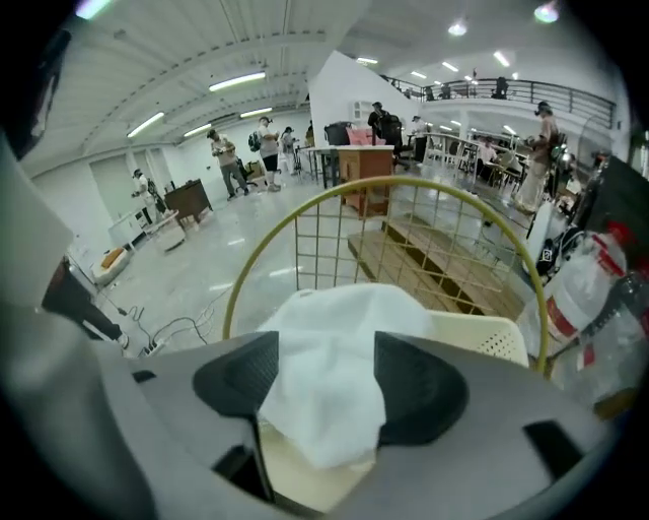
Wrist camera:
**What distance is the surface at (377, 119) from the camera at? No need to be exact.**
266 centimetres

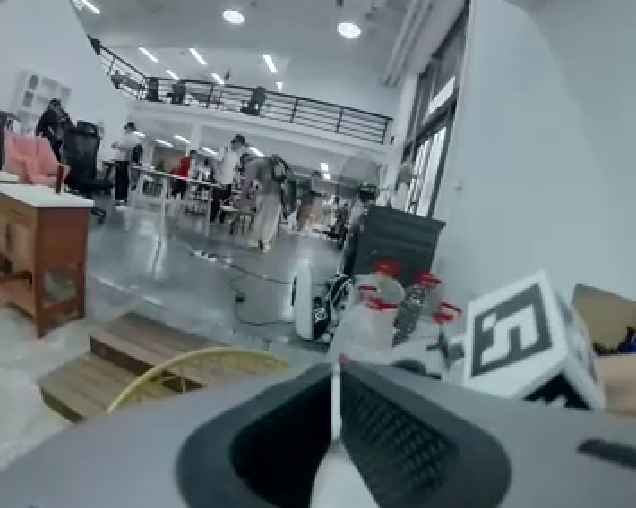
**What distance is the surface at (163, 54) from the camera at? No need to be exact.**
545 centimetres

